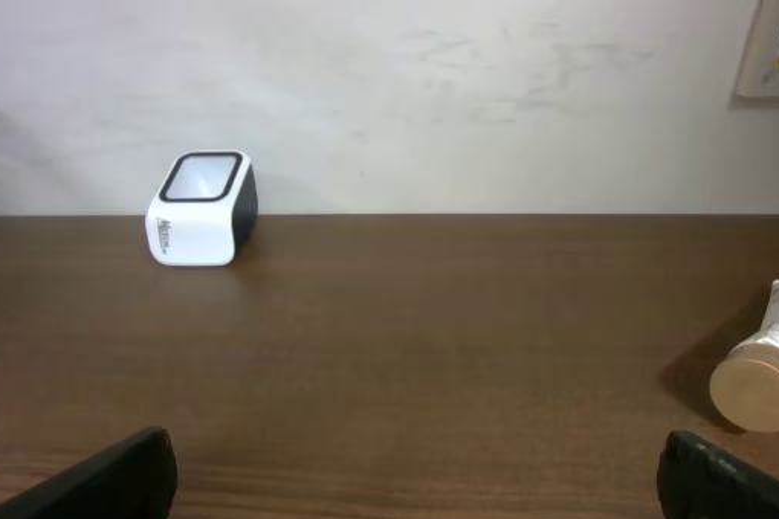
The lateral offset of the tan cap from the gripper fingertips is twenty centimetres to the right.
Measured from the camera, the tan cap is twenty-nine centimetres away.
